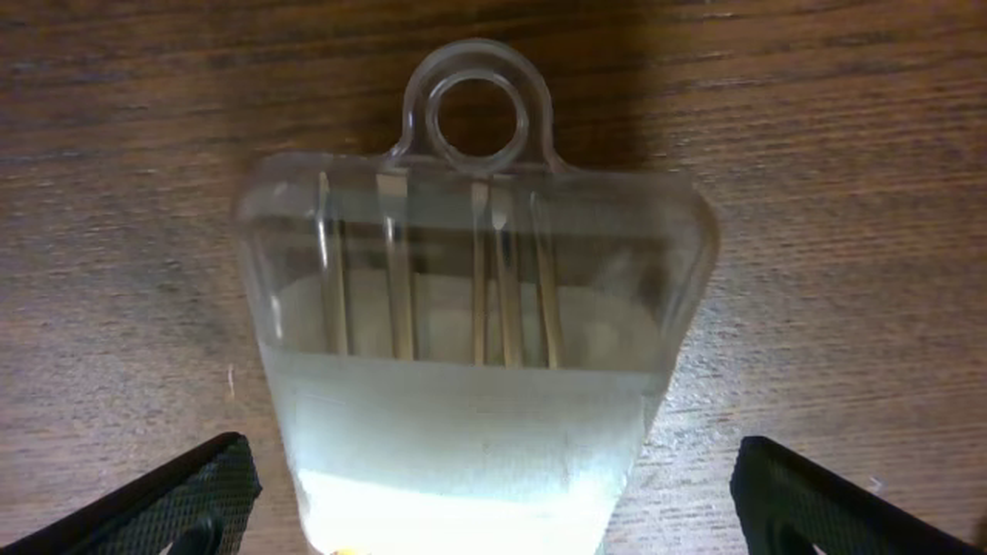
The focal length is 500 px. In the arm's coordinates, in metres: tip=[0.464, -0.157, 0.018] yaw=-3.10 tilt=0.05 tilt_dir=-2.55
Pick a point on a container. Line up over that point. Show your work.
Container: pixel (474, 285)
Where the gripper would land: (487, 459)
Error right in the image: about -0.001 m
Error up in the image: about 0.040 m
Image right, in the arm's axes = (cos(yaw), sin(yaw)) = (cos(-3.10), sin(-3.10)) = (-0.999, -0.042)
Image up, in the arm's axes = (-sin(yaw), cos(yaw)) = (0.042, -0.999)
Move = error right * image right + error up * image up = -0.001 * (-0.999, -0.042) + 0.040 * (0.042, -0.999) = (0.003, -0.040) m
Target = tip + move = (0.464, -0.157) + (0.003, -0.040) = (0.467, -0.197) m
Length of the move = sqrt(0.003^2 + (-0.040)^2) = 0.040 m
Lined up to begin with (within 0.02 m)? 0.040 >= 0.02, so no
